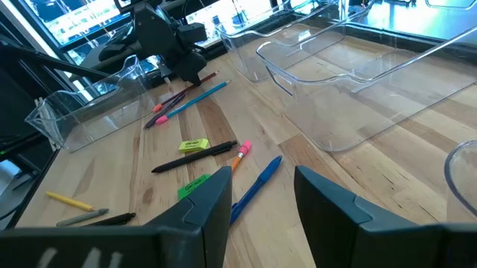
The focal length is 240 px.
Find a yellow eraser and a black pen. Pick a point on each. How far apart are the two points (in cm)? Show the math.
Yellow eraser: pixel (192, 145), depth ≈ 39.7 cm
Black pen: pixel (224, 147), depth ≈ 36.5 cm
Gap across the image ≈ 5.5 cm
Depth gap = 39.7 − 36.5 = 3.2 cm
Total distance = √(gap across the image² + depth gap²) = √(5.5² + 3.2²) = 6.4 cm
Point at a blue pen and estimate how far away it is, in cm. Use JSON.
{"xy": [239, 205], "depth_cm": 27.2}
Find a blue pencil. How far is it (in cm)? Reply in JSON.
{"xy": [165, 117], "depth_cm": 51.3}
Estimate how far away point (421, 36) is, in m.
0.391
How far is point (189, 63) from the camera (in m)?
0.528
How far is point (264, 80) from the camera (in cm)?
49.6
